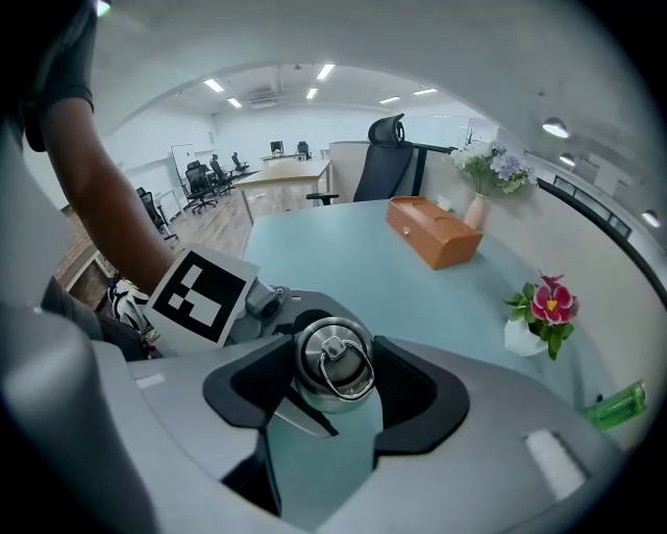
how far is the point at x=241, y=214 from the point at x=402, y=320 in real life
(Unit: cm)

332.5 cm.

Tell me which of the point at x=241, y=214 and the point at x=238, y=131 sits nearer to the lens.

The point at x=241, y=214.

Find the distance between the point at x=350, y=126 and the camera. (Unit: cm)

418.5 cm.

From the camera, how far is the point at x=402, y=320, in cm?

24.1 cm.

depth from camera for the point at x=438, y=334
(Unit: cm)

21.5 cm.

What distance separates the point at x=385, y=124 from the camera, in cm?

66.0 cm.

